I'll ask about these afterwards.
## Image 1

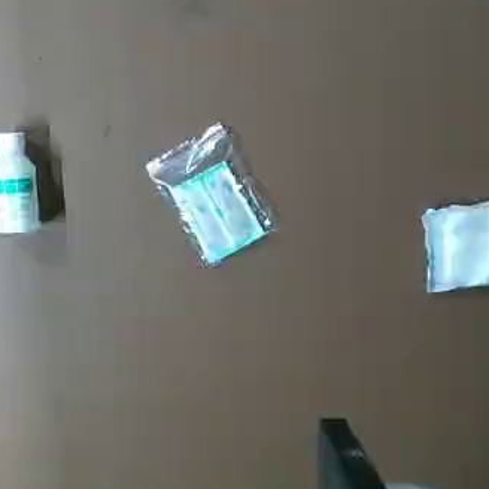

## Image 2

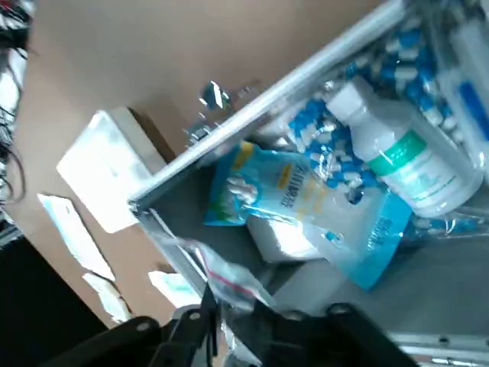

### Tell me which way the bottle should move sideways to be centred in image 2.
left

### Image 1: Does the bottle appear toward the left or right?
left

